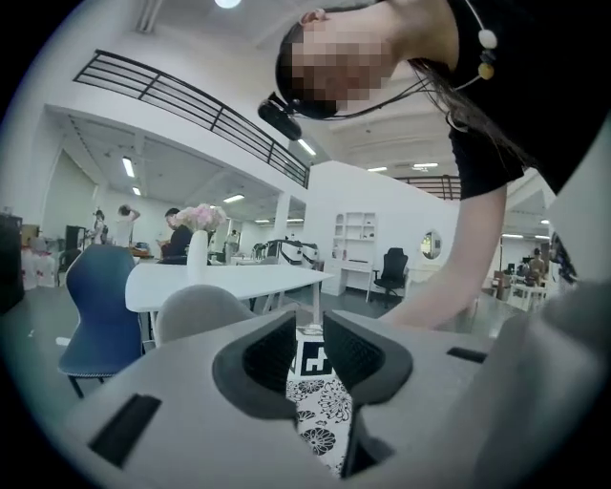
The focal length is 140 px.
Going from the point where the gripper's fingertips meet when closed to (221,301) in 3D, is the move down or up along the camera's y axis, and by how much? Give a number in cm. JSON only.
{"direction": "down", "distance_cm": 11.3}

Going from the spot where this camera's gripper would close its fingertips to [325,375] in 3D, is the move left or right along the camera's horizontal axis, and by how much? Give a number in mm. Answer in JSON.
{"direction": "right", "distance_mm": 47}

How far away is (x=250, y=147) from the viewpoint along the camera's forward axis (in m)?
2.67

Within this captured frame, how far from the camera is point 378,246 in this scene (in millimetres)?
2875

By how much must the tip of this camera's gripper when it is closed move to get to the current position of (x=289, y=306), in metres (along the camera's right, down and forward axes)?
(-0.155, 0.481, 1.032)

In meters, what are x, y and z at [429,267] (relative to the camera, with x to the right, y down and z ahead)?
(2.201, 0.462, 2.130)

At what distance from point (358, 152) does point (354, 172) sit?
12.400 feet

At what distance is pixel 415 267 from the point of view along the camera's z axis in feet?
7.21

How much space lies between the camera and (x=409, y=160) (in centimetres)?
545.7

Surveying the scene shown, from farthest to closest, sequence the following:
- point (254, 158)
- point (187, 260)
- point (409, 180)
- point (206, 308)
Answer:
1. point (409, 180)
2. point (254, 158)
3. point (187, 260)
4. point (206, 308)

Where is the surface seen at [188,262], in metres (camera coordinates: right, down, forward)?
(-0.420, 0.070, 0.423)

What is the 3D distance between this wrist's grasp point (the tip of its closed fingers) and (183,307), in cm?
32.8

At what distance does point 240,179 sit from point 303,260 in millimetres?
2511

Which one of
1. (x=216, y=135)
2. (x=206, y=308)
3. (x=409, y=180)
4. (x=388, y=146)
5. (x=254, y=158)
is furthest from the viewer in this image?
(x=388, y=146)

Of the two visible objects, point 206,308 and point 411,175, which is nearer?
point 206,308

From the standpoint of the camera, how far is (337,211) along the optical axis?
3.45 meters

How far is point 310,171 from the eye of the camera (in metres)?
4.08

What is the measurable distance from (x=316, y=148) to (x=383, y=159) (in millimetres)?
3590

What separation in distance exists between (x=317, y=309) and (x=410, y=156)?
783.0cm

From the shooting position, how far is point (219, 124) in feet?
6.62

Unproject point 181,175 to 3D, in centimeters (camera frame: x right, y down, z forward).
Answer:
(-322.6, -173.1, 280.5)

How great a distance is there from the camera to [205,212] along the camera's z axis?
0.44 meters

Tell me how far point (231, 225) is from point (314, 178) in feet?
15.60

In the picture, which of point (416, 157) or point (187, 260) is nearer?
point (187, 260)

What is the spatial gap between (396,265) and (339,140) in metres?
5.70

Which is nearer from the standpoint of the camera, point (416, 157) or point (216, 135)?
point (216, 135)

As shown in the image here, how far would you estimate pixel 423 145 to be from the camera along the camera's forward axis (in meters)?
4.46
